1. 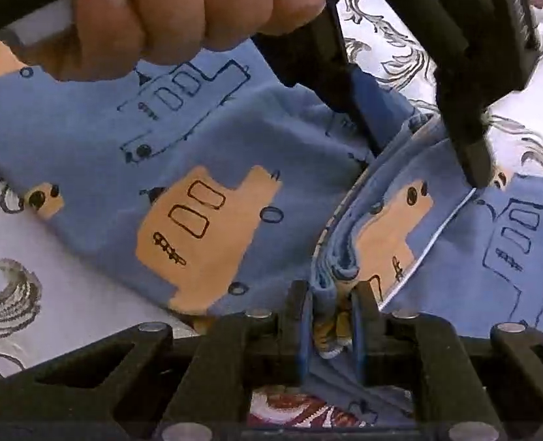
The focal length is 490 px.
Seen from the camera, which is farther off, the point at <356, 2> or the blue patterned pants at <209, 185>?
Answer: The point at <356, 2>.
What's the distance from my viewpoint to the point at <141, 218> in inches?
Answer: 7.9 inches.
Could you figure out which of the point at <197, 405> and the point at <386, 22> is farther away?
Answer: The point at <386, 22>.
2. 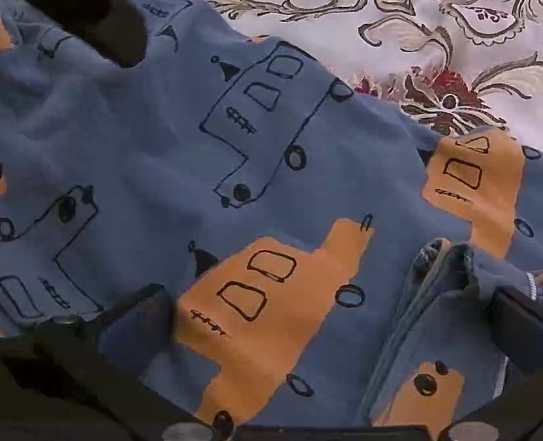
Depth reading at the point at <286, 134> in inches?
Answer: 7.5 inches.
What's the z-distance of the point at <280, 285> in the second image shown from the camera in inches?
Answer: 6.1 inches.
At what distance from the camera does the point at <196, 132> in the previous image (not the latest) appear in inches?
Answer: 9.3 inches.
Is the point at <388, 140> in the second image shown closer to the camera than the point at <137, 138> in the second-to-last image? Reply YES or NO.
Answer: YES.
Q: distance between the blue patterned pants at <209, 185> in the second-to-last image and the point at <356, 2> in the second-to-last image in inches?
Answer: 10.0 inches.
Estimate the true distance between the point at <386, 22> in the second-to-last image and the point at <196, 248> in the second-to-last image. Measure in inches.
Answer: 10.7 inches.
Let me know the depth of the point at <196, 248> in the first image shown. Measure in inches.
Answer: 7.9 inches.
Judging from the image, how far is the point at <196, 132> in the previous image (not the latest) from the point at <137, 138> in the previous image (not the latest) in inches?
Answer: 1.1 inches.
